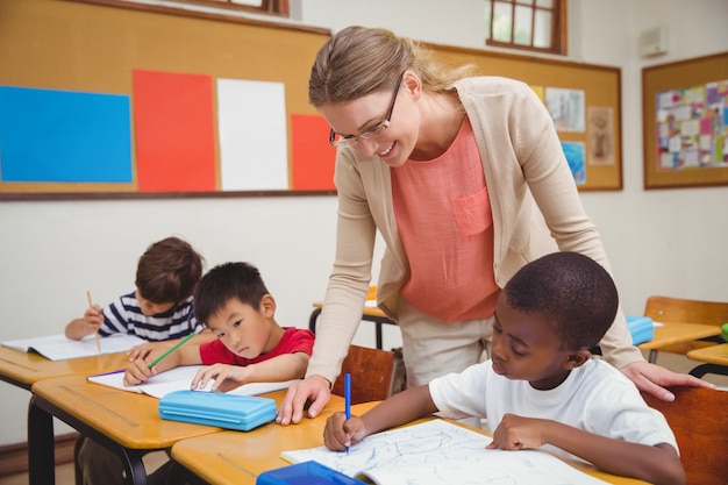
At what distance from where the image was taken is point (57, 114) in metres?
3.19

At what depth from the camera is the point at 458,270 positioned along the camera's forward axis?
1571 mm

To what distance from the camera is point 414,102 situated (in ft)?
4.54

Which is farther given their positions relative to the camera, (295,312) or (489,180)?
(295,312)

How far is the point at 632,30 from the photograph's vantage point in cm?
550

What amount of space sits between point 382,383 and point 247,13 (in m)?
2.61

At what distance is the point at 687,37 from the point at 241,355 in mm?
4606

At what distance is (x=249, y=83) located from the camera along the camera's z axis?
12.2ft

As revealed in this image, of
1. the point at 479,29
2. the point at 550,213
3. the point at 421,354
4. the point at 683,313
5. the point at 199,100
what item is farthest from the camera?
the point at 479,29

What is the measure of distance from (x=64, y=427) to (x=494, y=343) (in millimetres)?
2717

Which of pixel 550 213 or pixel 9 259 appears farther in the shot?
pixel 9 259

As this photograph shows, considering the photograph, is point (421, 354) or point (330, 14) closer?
point (421, 354)

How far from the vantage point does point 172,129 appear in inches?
137

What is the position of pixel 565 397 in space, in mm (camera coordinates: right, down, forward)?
(308, 236, 1124)

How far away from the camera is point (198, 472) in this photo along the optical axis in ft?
3.59

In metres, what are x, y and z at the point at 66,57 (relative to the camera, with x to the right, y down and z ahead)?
(-1.29, -0.81, 3.21)

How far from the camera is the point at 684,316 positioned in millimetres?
2871

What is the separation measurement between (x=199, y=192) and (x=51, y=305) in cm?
85

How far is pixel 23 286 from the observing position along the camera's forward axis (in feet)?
10.4

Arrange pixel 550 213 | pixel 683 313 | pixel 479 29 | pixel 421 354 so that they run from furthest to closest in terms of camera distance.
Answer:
1. pixel 479 29
2. pixel 683 313
3. pixel 421 354
4. pixel 550 213

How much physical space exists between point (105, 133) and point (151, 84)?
32 centimetres

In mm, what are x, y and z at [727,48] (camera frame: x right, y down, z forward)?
(2469, -1319, 5000)

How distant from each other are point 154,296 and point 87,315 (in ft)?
0.66
